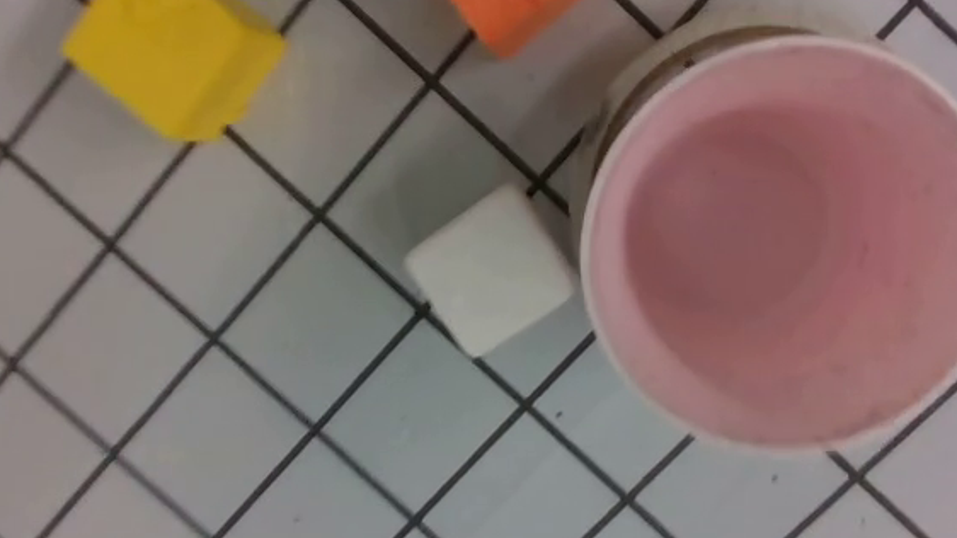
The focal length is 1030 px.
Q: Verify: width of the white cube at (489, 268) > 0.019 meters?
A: Yep
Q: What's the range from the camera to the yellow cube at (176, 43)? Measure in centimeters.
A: 25.7 centimeters from the camera.
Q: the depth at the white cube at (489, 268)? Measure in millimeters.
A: Maybe 263 millimeters.
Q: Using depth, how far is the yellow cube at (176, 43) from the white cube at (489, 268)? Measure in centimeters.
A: Close to 9.5 centimeters.
